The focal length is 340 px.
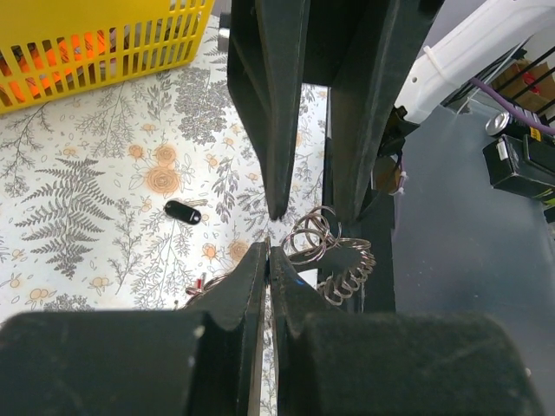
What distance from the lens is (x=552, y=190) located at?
0.67 meters

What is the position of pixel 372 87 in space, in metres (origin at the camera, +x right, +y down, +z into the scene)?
(0.035, -0.043, 0.118)

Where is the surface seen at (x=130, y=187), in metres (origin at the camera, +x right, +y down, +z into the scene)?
(-0.183, -0.031, 0.442)

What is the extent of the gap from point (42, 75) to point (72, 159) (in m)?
0.10

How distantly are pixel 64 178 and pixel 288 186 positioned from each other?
1.298ft

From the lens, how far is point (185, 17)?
455 mm

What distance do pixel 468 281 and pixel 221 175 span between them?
439 millimetres

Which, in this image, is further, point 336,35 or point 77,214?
point 77,214

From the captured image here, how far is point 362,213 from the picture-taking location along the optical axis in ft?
1.77

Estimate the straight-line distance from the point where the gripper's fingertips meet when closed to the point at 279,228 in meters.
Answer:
0.34

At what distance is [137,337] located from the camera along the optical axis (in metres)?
0.03

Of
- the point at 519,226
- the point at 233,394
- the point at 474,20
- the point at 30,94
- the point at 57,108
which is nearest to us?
the point at 233,394

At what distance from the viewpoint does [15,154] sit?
0.41 m

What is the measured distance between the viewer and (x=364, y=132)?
0.12 metres

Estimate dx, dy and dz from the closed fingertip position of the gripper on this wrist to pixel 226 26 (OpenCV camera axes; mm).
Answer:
(-19, -103, 7)

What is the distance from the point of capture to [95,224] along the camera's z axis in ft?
1.34

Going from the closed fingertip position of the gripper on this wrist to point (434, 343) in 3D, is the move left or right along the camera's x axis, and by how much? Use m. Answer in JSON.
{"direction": "right", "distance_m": 0.017}

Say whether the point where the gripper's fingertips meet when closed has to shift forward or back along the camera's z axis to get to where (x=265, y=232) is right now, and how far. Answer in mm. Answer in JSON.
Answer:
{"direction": "forward", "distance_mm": 328}

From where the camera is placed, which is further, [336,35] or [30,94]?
[30,94]

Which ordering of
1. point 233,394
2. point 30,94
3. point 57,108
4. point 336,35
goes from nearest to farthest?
point 233,394 < point 336,35 < point 30,94 < point 57,108

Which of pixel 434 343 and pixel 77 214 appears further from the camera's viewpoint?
pixel 77 214

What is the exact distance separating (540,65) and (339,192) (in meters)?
2.79

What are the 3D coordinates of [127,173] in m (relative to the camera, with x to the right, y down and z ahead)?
(-0.190, -0.049, 0.448)

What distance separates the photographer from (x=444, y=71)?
0.40 m

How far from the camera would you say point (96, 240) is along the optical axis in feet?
1.32

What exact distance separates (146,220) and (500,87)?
2.50 m

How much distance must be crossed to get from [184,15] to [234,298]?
1.563ft
